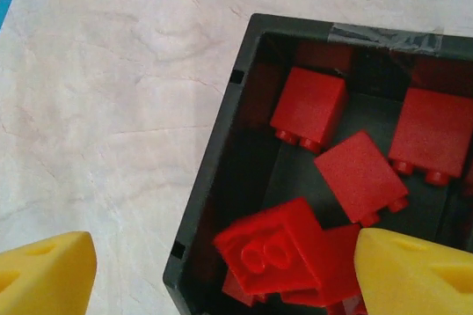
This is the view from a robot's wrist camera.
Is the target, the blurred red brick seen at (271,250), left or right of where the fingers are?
right

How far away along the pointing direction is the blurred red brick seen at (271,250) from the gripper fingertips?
approximately 4.2 centimeters

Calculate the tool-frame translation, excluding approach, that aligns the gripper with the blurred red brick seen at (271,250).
2.1 centimeters right, 4.6 centimeters down

